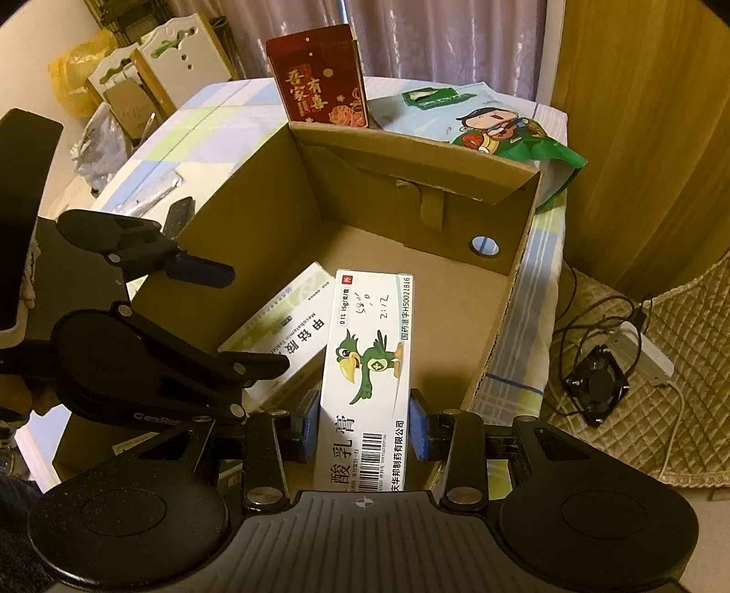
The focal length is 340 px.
1. Checking: how far is the point at x=625, y=496 from my camera right now? Tell me briefly.
The point at x=625, y=496 sits about 4.5 cm away.
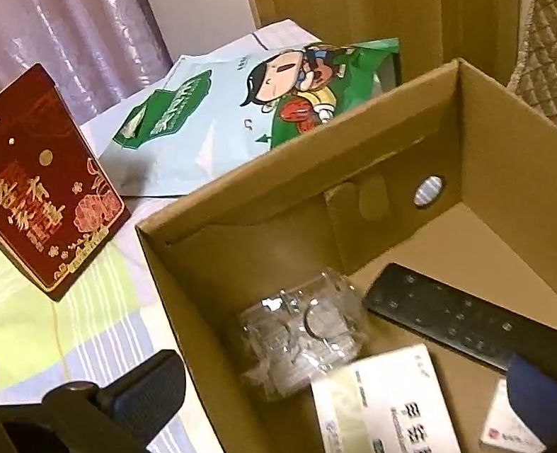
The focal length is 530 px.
2. Checking: how far is the point at x=299, y=347 from my camera right now? Tell me briefly.
The point at x=299, y=347 sits about 30.2 cm away.
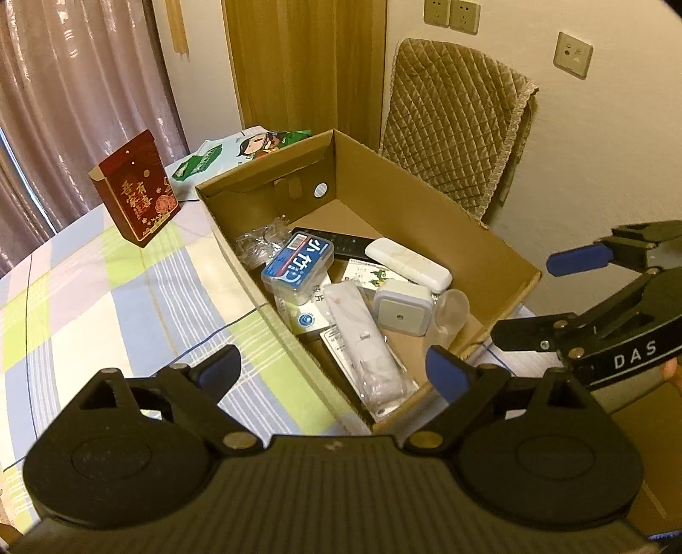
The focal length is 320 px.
3. Checking: how far is the point at x=407, y=27 from my camera right now? Tell me briefly.
The point at x=407, y=27 sits about 69.6 cm away.
